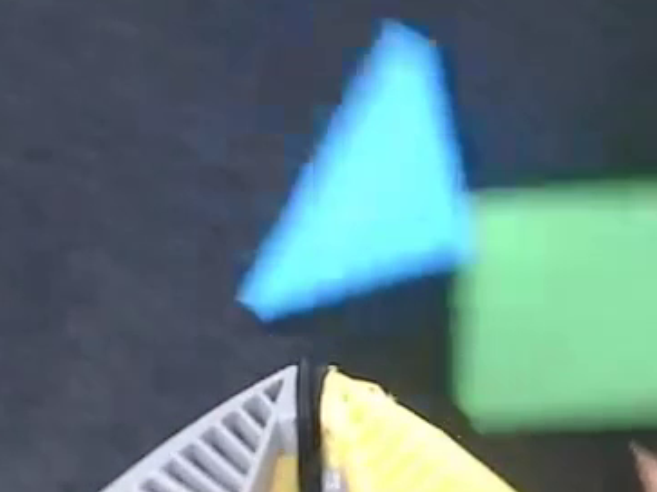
From the camera, how far is the green square located at (583, 306)?

About 12.4cm.

Please give distance of the surface at (151, 384) from the green square located at (583, 306).

About 7.1cm.

How far does the surface at (415, 277) lie from the point of view of this shot?

About 13.4cm.

The surface at (248, 151) — depth?

About 13.1cm.

How far from the camera would you say the surface at (547, 9) is?

About 12.7cm.

At what distance from the camera does the surface at (209, 250) appear?

About 13.4cm.

